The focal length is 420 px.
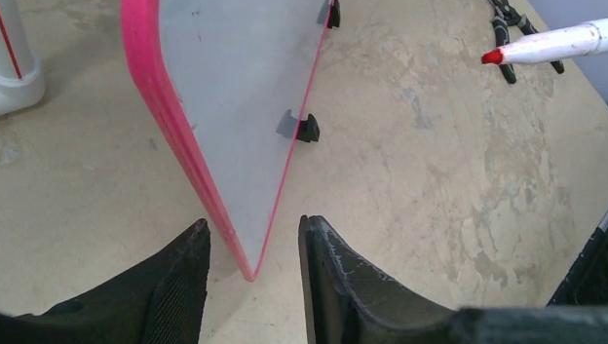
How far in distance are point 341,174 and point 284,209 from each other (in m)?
0.073

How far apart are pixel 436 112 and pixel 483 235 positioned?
0.149 meters

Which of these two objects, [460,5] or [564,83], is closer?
[460,5]

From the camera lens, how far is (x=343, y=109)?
1.460ft

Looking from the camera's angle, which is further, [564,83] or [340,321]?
[564,83]

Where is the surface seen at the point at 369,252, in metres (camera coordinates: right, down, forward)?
(0.062, 0.077, 0.406)

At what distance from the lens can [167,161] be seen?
35.0cm

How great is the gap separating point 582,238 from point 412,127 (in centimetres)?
27.2

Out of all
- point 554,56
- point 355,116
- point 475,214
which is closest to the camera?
point 554,56

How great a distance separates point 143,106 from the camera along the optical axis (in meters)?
0.355

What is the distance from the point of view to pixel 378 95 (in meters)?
0.472

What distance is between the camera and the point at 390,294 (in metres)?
0.083

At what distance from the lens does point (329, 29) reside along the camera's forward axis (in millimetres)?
472

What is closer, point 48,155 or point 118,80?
point 48,155

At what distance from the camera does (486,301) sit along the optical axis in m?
0.448

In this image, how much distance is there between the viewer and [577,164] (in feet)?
1.922

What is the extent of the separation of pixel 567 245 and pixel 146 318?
0.579m

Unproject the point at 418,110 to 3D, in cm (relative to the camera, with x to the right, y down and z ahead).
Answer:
(13.3, -7.2, 49.1)

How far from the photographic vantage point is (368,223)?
41.5 centimetres

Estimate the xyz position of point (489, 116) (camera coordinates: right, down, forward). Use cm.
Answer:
(23.6, -7.1, 54.0)

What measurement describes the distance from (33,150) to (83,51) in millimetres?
97

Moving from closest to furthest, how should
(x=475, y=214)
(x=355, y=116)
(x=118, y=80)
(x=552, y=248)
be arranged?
(x=118, y=80) < (x=355, y=116) < (x=475, y=214) < (x=552, y=248)

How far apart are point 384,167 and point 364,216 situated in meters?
0.062
